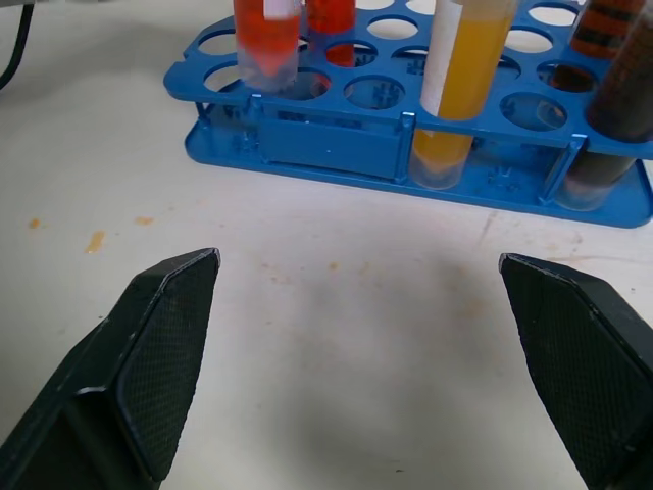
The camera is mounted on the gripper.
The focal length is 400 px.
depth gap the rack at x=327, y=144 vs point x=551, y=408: 0.123 m
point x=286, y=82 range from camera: 0.195 m
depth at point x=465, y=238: 0.194 m
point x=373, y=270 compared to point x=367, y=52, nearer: point x=373, y=270
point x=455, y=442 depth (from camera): 0.137 m
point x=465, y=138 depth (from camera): 0.188 m
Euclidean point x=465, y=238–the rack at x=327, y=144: 0.082 m
